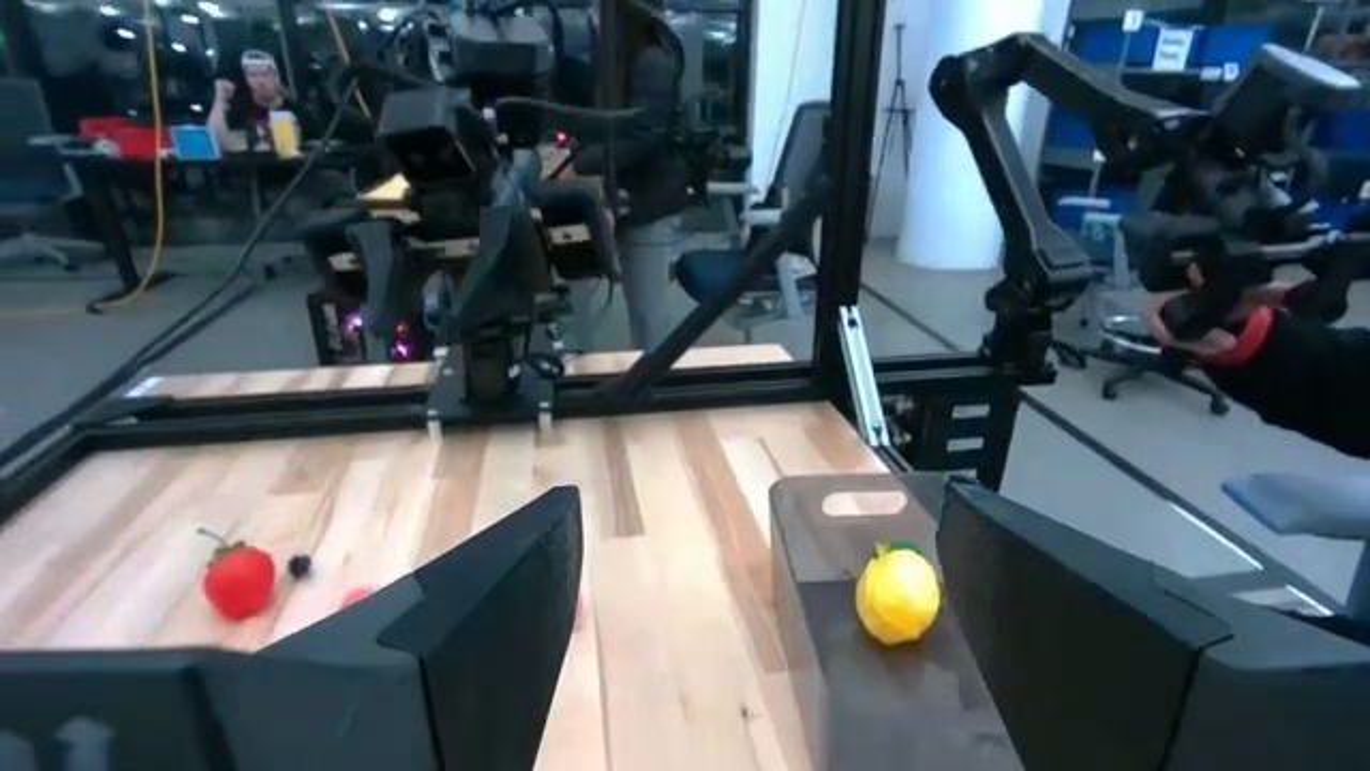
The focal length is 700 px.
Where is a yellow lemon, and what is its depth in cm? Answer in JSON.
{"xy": [895, 585], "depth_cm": 41.4}
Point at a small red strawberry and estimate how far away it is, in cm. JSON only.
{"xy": [240, 575], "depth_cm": 44.3}
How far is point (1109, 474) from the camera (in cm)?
242.8
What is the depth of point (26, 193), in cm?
357.3
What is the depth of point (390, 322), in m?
0.386
